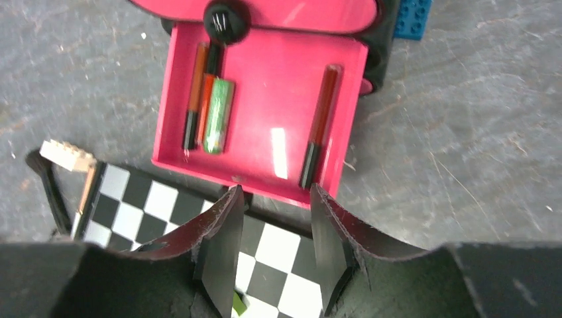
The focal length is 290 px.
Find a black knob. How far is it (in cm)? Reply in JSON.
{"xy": [230, 26], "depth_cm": 17.6}
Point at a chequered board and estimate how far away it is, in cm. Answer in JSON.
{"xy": [141, 209], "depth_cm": 32.2}
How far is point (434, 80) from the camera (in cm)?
28.6
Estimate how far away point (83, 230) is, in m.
0.343
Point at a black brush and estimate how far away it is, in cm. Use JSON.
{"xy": [40, 165], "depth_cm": 40.9}
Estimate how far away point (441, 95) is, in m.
0.283
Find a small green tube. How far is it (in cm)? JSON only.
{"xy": [223, 86], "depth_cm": 25.9}
